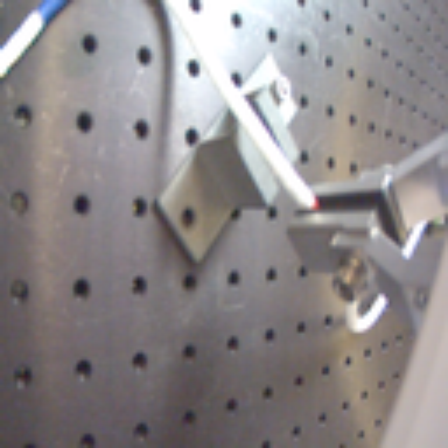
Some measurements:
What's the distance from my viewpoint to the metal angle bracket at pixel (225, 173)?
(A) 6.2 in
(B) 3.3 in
A
